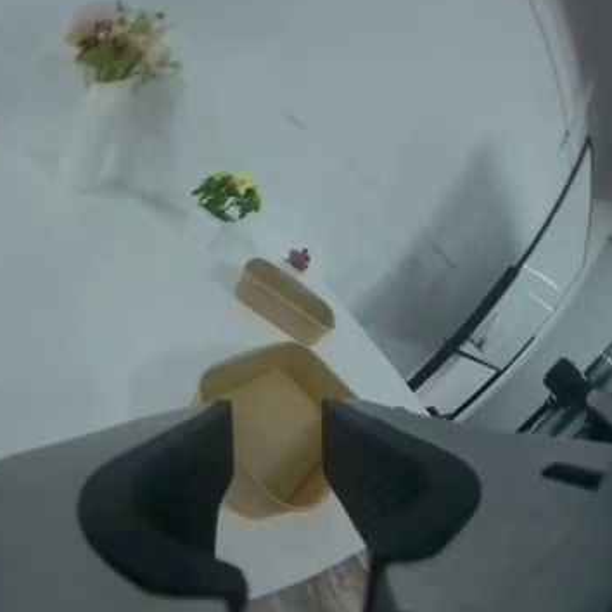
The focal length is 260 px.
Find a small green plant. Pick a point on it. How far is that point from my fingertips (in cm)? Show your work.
Where the fingertips would meet: pixel (295, 396), depth ≈ 11.0 cm
Small green plant: pixel (230, 194), depth ≈ 42.8 cm
Forward = object depth - fingertip depth = 42.8 - 11.0 = 31.8 cm
Right of the fingertips ≈ -8.9 cm
Down from the fingertips ≈ -19.6 cm
Straight-line distance = √(forward² + right² + down²) = √(31.8² + (-8.9)² + (-19.6)²) = 38.4 cm
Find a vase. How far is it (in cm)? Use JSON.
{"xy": [92, 140], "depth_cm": 33.3}
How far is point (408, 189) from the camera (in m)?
0.71
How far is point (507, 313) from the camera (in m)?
0.79
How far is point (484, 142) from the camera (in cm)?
71.0
